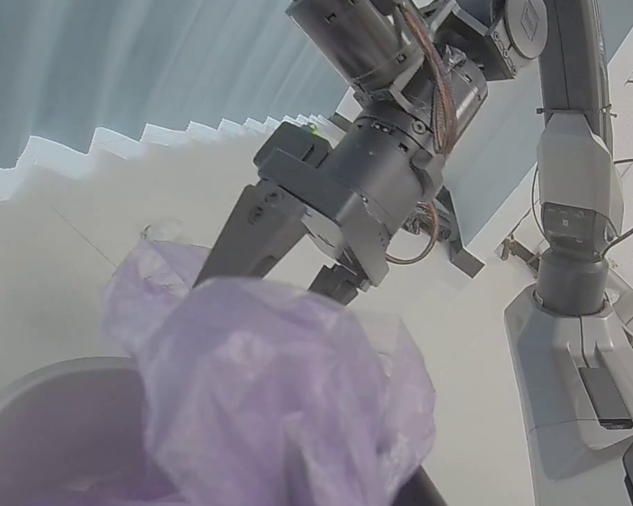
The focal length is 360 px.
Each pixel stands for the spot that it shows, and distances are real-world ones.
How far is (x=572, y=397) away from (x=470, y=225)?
1504 millimetres

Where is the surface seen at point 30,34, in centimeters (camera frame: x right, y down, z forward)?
(-47.8, -34.5, 43.6)

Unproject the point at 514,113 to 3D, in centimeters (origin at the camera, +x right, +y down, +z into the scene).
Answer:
(130.7, -91.0, 207.3)

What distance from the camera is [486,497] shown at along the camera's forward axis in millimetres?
615

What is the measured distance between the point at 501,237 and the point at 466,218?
331 millimetres

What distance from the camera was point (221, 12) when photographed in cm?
84.9

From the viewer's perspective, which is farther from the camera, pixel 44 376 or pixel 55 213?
pixel 55 213

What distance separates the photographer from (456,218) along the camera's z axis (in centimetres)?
191.6

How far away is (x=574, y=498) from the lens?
0.600 feet

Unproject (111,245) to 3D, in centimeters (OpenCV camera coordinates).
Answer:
(-39.2, -0.9, 64.3)

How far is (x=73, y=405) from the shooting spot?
23.5 cm

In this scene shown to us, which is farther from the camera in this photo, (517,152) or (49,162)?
(517,152)

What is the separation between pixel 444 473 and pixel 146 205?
0.85 metres

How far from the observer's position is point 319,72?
1777 millimetres

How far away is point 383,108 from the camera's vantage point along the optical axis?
187 mm

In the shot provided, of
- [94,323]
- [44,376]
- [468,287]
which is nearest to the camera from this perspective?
[44,376]

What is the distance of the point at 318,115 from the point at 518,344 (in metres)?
2.16

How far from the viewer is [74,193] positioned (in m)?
0.68

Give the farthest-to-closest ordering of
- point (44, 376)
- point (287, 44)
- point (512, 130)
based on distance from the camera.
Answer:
point (512, 130), point (287, 44), point (44, 376)

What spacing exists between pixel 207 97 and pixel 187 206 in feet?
1.49

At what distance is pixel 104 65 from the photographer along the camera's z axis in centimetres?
63.1

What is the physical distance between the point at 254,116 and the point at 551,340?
1.44 meters
